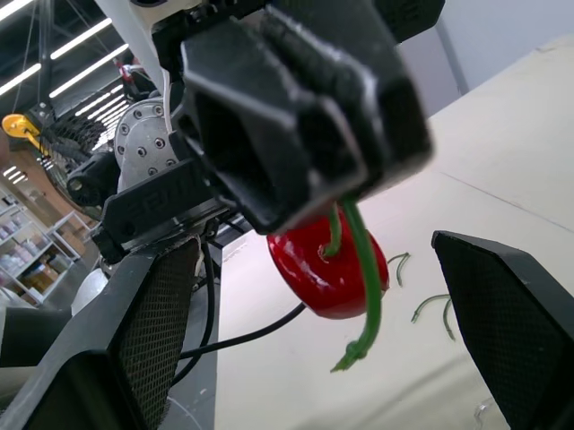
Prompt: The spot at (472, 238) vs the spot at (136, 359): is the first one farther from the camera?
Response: yes

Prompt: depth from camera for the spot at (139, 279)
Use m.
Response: 0.069 m

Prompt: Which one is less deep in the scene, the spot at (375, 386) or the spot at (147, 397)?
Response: the spot at (147, 397)

